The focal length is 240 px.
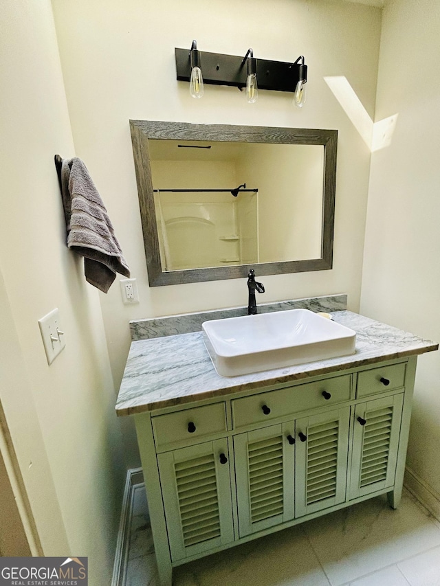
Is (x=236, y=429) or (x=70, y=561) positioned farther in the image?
(x=236, y=429)

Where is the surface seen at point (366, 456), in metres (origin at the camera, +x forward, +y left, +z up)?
(1.07, -0.64, -0.72)

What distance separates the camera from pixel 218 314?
1287 millimetres

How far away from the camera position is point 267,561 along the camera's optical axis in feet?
3.39

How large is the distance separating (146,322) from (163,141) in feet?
2.77

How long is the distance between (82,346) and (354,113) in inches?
67.6

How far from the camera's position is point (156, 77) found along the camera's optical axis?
3.44 ft

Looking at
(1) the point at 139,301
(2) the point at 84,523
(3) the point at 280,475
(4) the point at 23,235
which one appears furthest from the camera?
(1) the point at 139,301

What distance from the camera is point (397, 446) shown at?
3.60ft

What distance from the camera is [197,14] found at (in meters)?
1.04

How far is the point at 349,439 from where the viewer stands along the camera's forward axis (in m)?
1.02

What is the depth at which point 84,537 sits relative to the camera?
708mm

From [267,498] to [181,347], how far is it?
691mm

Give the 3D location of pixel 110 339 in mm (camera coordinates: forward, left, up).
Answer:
(1213, 548, -233)

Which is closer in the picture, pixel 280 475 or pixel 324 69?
pixel 280 475

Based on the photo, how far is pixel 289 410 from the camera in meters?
0.91

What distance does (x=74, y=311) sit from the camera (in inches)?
32.5

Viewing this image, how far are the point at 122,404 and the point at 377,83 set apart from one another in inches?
74.8

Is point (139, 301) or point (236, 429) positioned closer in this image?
point (236, 429)

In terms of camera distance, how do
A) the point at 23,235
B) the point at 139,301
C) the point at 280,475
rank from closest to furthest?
the point at 23,235, the point at 280,475, the point at 139,301

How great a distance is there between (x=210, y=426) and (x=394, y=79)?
5.85ft

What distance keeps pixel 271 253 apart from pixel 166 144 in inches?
28.9

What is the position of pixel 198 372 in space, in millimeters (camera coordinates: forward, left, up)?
(871, 78, -284)
